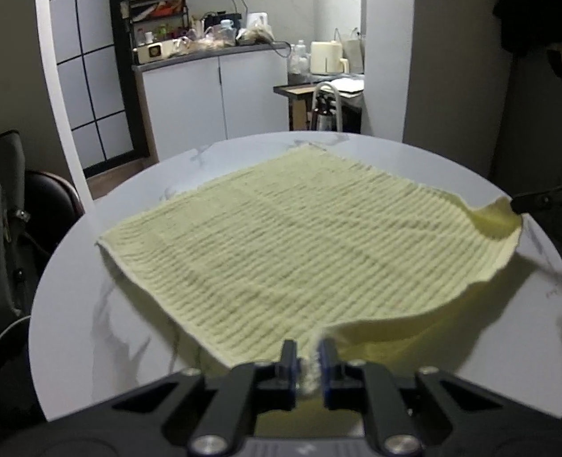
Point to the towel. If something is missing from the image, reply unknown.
(292, 241)
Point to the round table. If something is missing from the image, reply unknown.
(87, 348)
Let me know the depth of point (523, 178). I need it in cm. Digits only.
152.4
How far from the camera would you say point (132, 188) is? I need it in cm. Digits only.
42.1
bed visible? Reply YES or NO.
NO
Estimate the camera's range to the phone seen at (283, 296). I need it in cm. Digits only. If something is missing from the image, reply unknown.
unknown
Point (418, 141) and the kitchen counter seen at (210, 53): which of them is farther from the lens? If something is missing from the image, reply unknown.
kitchen counter seen at (210, 53)
